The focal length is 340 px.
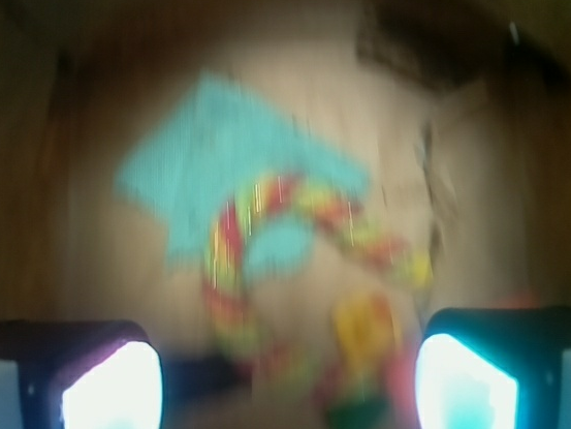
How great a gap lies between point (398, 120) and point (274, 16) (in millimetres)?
83

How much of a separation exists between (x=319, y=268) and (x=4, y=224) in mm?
144

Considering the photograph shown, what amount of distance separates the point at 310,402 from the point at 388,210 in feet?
0.34

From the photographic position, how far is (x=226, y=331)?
0.17m

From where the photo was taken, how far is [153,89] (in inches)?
6.76

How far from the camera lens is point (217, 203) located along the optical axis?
168mm

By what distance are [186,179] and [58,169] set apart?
2.48 inches

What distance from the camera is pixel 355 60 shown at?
0.18 meters

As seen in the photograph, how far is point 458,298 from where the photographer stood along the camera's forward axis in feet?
0.57

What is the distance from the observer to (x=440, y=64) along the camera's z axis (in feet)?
0.57

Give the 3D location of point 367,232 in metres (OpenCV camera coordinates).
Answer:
(0.041, 0.009, 0.173)

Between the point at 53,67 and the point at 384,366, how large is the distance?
8.49 inches

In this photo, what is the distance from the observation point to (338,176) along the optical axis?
0.17 metres

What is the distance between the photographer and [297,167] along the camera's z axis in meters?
0.17

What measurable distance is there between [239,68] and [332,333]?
0.470ft

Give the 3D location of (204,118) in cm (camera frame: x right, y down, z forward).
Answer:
(-4.1, -4.9, 17.2)

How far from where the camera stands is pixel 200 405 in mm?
163

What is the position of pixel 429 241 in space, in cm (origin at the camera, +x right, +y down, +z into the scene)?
(7.4, 1.4, 17.6)
